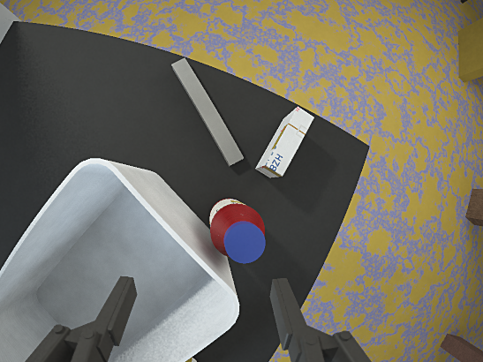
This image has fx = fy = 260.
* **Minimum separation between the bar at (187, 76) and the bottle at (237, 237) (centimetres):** 4.2 cm
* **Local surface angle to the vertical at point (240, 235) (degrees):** 90°
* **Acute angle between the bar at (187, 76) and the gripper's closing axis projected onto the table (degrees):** 61°
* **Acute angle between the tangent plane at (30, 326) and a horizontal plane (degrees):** 90°
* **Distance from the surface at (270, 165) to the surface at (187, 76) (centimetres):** 16.5 cm
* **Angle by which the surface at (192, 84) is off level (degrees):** 0°
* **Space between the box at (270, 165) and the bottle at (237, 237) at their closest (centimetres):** 4.9 cm
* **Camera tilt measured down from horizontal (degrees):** 83°
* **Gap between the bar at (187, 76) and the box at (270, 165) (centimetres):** 2.1 cm
